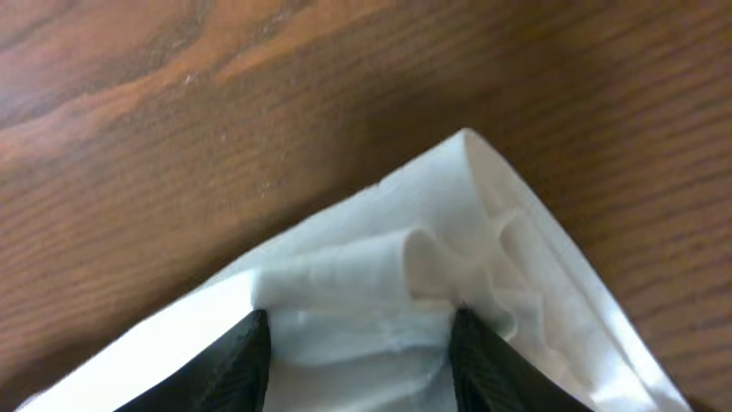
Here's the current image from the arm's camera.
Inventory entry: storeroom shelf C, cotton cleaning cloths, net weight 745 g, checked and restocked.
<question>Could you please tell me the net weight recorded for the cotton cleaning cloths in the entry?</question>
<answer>745 g</answer>
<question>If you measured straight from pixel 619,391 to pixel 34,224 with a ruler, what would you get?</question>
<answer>7.8 in</answer>
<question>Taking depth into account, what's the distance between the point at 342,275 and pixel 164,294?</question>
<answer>2.8 in</answer>
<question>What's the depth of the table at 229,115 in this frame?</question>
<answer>4.7 in</answer>
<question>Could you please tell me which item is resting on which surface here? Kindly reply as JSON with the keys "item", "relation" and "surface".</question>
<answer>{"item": "white cloth", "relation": "on", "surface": "brown wooden surface"}</answer>
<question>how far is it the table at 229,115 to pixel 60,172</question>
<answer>2.9 in</answer>
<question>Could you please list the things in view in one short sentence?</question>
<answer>There is a white cloth, a brown wood-grain surface and two dark gripper fingertips.</answer>
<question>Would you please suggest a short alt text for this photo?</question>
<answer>Gripper over folded white fabric on wood</answer>
